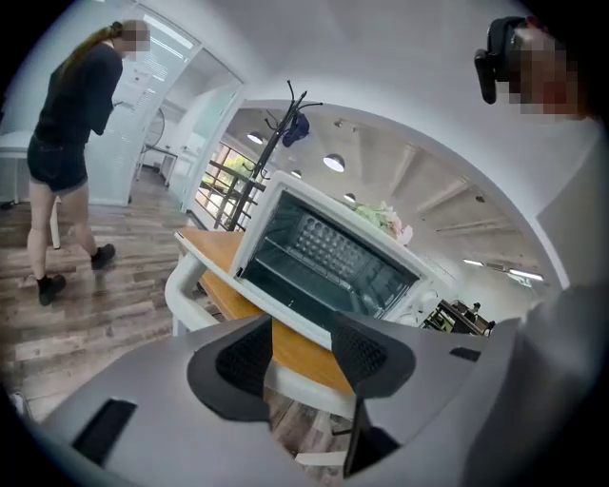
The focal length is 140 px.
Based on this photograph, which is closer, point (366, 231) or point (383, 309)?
point (366, 231)

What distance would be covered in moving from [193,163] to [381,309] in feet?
9.905

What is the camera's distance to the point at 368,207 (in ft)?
1.034

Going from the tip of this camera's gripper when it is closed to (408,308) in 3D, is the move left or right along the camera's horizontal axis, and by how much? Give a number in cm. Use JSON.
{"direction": "right", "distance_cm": 20.0}

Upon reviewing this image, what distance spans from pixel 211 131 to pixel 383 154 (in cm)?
420.8

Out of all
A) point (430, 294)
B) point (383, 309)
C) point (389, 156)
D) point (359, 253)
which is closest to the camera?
point (430, 294)

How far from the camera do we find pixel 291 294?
332 mm

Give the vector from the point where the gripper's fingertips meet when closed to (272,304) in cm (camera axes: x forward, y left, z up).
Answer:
(17.6, 7.0, -7.9)

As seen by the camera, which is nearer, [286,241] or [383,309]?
[383,309]

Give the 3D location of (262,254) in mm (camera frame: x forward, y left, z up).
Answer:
(322, 92, -28)

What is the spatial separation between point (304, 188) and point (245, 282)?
227mm

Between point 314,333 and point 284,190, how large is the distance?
286 mm

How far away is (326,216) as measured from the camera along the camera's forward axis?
252 mm

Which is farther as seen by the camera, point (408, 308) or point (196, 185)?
point (196, 185)

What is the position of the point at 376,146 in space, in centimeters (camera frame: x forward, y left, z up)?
(328.8, -206.0, 268.5)

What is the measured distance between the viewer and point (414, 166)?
3.065m

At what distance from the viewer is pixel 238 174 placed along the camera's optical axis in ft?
6.007

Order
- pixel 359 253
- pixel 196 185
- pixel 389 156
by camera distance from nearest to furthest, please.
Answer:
pixel 359 253 → pixel 196 185 → pixel 389 156

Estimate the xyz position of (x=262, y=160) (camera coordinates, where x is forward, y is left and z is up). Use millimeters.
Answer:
(906, 280, 576)

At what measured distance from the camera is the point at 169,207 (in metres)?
1.946

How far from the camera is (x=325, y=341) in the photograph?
0.256m

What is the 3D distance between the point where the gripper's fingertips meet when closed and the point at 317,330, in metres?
0.218

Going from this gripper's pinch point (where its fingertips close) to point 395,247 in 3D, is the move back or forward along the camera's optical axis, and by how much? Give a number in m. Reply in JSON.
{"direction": "forward", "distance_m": 0.111}

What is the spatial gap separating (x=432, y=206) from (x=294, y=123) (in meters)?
5.451

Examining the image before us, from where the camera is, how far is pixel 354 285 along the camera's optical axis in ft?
1.483

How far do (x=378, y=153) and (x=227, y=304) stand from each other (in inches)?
192.16

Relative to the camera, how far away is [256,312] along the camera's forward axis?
0.900 feet
